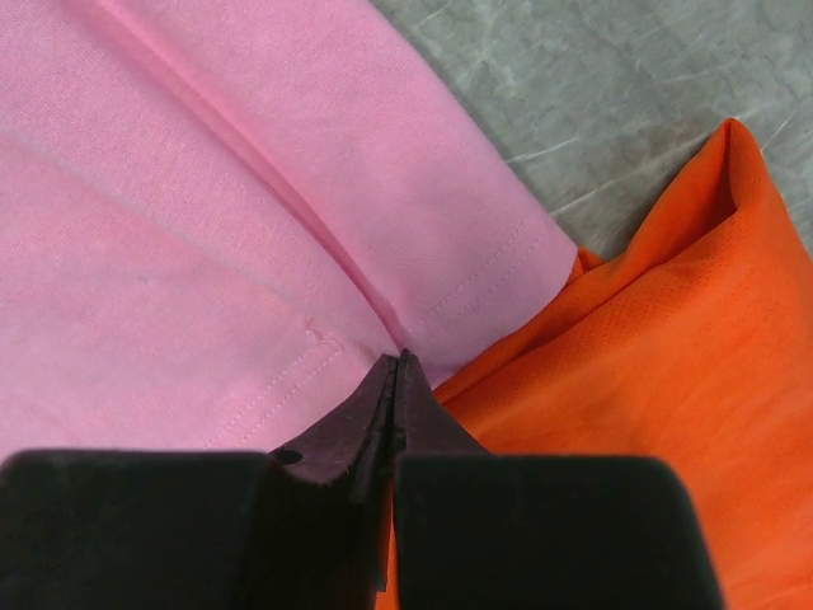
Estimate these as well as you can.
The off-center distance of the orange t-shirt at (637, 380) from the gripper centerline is 73 mm to the right.
